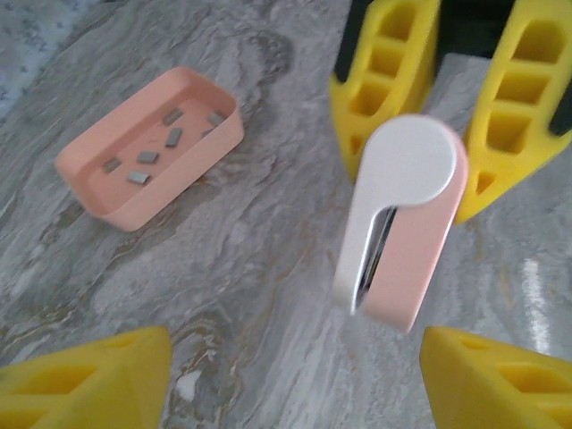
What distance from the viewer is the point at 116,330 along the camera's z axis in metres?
0.305

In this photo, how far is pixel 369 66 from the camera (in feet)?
0.377

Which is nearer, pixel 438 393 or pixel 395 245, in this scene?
pixel 438 393

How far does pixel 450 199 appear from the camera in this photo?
97 millimetres

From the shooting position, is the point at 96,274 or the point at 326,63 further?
the point at 326,63

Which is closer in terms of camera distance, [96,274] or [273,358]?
[273,358]

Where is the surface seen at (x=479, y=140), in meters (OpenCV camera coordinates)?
(0.054, -0.021, 0.100)

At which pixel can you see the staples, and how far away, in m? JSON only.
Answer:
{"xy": [138, 177], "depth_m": 0.385}

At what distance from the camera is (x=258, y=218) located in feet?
1.096

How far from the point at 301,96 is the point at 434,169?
0.337m

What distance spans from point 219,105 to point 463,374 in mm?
384

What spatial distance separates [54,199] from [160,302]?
0.208 meters

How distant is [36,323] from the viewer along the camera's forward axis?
0.324 m

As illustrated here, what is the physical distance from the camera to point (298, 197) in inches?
13.28

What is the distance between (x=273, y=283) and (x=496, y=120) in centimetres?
22.8

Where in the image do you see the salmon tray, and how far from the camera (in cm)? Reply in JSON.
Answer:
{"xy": [183, 179], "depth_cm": 35.5}

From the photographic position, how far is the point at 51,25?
0.589 m

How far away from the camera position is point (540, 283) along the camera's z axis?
254 millimetres

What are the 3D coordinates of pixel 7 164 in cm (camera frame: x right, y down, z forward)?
(-37.4, -6.8, 45.9)
